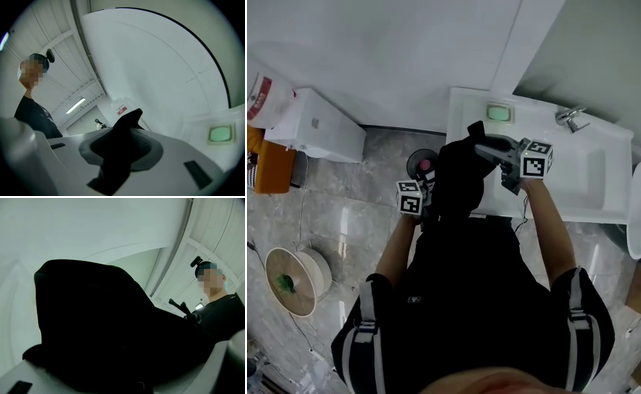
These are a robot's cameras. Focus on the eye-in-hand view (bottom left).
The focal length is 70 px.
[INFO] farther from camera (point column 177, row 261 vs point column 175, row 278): point column 175, row 278
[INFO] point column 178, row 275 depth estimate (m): 1.5
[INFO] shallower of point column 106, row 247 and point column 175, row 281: point column 106, row 247
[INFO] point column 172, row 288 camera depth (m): 1.8
